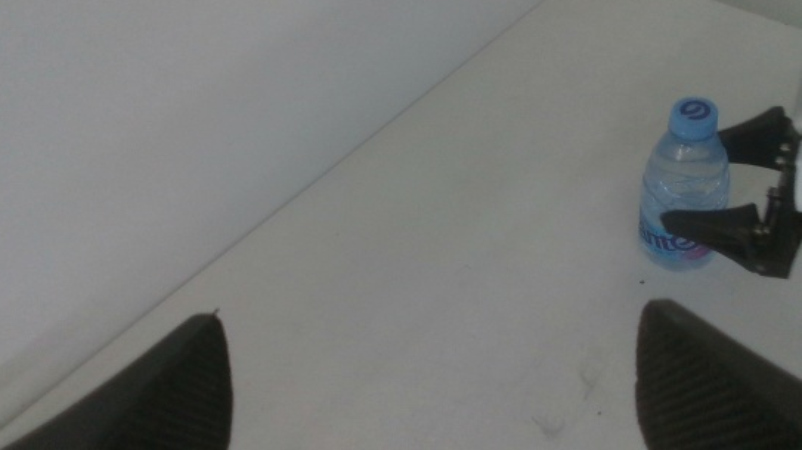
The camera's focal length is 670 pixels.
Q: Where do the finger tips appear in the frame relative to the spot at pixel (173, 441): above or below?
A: Above.
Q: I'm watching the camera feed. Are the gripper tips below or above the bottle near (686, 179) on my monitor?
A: Below.
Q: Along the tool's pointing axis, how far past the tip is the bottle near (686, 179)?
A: Roughly 34.9 cm.
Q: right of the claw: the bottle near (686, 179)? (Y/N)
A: Y.
